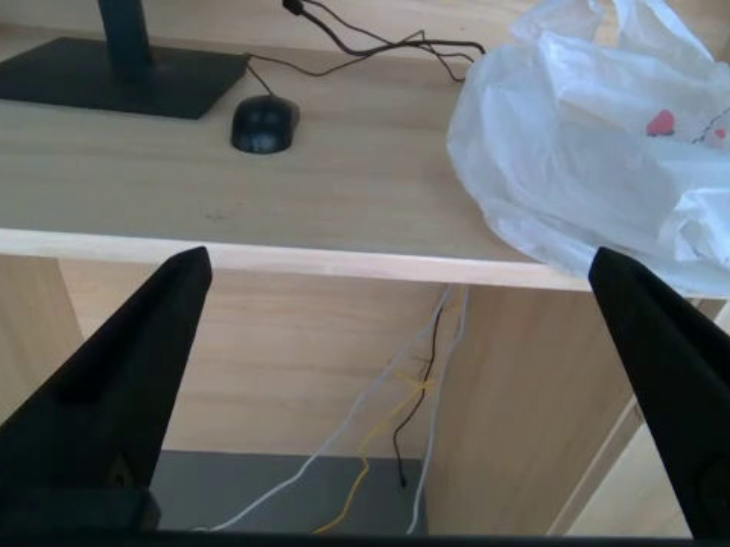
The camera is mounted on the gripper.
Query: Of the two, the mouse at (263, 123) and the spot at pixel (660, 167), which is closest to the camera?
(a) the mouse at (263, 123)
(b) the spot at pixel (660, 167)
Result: (b) the spot at pixel (660, 167)
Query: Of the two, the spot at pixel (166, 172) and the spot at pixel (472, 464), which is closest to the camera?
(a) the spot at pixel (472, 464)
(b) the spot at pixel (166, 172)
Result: (b) the spot at pixel (166, 172)
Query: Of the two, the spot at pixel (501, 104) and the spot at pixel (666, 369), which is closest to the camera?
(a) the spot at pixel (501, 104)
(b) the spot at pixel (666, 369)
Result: (b) the spot at pixel (666, 369)
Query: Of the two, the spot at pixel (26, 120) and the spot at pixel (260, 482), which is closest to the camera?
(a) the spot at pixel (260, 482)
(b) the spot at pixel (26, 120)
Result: (b) the spot at pixel (26, 120)
